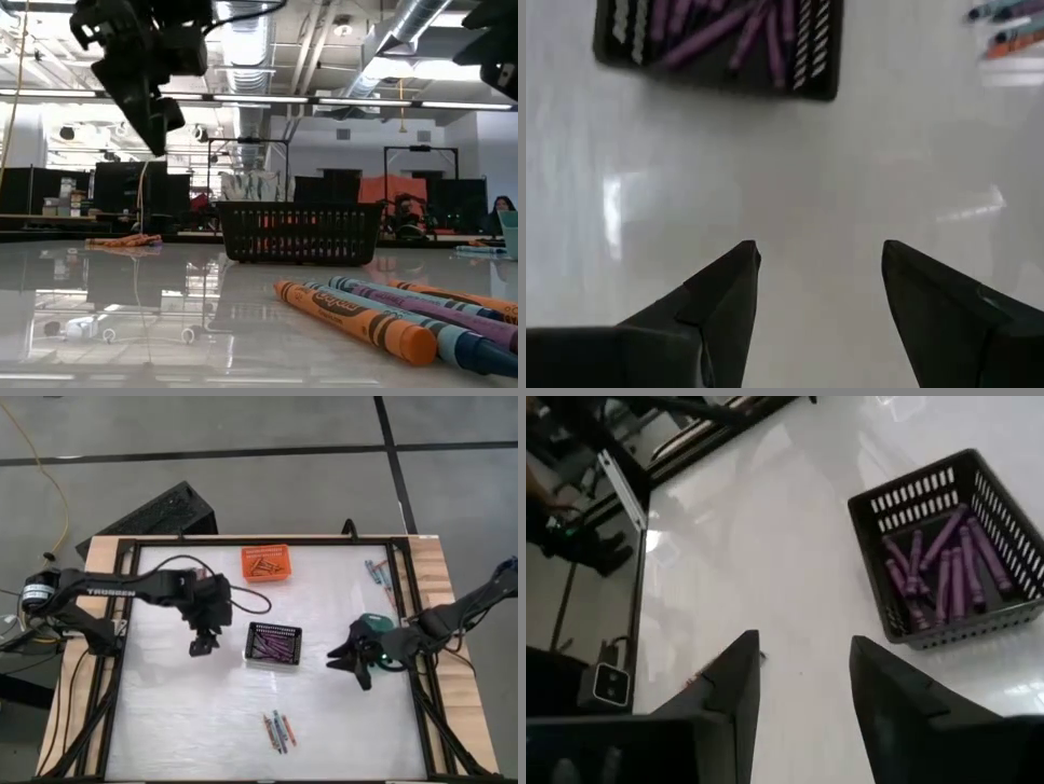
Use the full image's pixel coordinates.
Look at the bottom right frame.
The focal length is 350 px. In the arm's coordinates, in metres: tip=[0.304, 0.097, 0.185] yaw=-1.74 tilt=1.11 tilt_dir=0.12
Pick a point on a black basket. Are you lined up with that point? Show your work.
Black basket: pixel (964, 547)
Going straight down, the gripper lands at: (924, 768)
Gap right in the image ≈ 0.078 m
Gap up in the image ≈ 0.160 m
Image right, in the arm's axes = (cos(yaw), sin(yaw)) = (cos(-1.74), sin(-1.74)) = (-0.168, -0.986)
Image up, in the arm's axes = (-sin(yaw), cos(yaw)) = (0.986, -0.168)
Move = gap right × image right + gap up × image up = 0.078 × (-0.168, -0.986) + 0.160 × (0.986, -0.168) = (0.145, -0.104) m
New position = tip + move = (0.304, 0.097) + (0.145, -0.104) = (0.449, -0.007) m
Length of the move = √(0.145² + (-0.104)²) = 0.178 m
Lined up (within 0.02 m)? 0.178 ≥ 0.02, so no
